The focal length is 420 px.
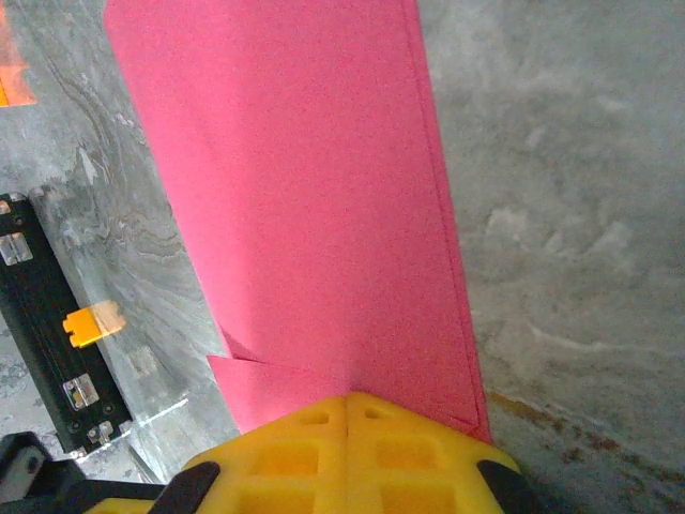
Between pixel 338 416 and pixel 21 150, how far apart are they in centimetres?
42.0

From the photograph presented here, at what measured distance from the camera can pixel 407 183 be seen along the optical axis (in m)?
0.061

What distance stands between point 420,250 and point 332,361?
0.136 ft

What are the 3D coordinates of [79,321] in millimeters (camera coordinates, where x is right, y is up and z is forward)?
(-251, -61, 393)

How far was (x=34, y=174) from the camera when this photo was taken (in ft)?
1.175

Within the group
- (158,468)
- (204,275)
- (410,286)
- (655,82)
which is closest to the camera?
(655,82)

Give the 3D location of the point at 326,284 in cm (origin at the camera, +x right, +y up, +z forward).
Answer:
(-0.3, -0.5, 8.5)

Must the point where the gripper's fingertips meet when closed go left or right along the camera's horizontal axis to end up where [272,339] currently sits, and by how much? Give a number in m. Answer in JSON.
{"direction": "left", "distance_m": 0.020}

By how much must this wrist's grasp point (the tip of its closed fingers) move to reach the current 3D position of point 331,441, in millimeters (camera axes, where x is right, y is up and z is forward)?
(-3, 5, -24)

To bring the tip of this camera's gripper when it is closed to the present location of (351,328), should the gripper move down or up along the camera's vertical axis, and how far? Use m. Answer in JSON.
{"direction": "up", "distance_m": 0.021}

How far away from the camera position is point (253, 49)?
0.248 ft

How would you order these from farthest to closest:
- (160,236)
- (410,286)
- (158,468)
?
1. (158,468)
2. (160,236)
3. (410,286)

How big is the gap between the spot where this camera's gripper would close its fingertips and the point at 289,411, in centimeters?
3.3

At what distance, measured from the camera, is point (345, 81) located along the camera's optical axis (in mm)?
63

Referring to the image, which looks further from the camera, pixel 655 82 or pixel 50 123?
pixel 50 123

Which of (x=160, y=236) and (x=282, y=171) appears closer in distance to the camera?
(x=282, y=171)

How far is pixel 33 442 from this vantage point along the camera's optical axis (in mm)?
170

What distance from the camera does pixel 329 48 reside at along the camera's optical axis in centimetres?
6.2

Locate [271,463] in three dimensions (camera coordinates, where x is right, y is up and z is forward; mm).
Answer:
(-13, -35, 72)

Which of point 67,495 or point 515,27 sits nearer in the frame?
point 515,27

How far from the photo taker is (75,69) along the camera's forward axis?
16.3 cm

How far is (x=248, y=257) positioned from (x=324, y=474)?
59 millimetres

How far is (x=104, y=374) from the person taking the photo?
460 millimetres

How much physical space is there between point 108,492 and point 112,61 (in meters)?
0.149

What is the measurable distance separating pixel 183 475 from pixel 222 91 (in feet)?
0.238

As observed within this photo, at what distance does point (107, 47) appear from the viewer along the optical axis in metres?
0.130

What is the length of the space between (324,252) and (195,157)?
0.051 metres
